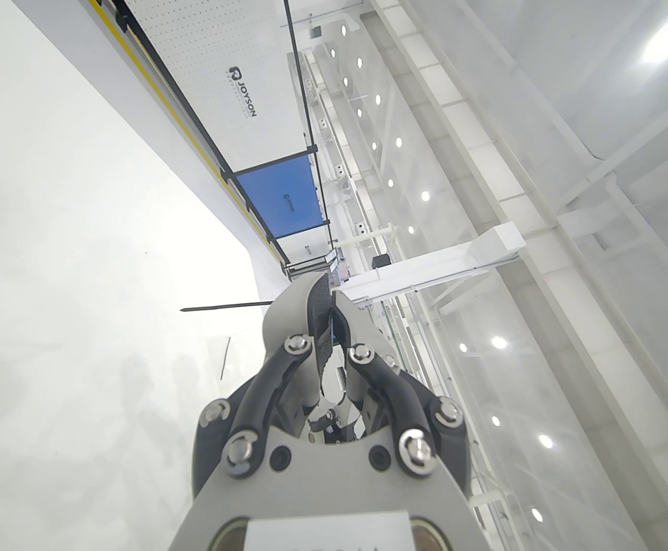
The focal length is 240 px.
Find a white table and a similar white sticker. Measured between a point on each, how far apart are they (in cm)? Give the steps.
White table: at (103, 260), depth ≈ 26.1 cm
Similar white sticker: at (324, 532), depth ≈ 4.8 cm
Gap in the image plane ≈ 26.6 cm
Depth gap = 26.1 − 4.8 = 21.3 cm
Total distance = √(gap in the image plane² + depth gap²) = √(26.6² + 21.3²) = 34.1 cm
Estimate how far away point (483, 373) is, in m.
3.783
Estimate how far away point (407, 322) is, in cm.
491.1
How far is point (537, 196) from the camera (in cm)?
263.5
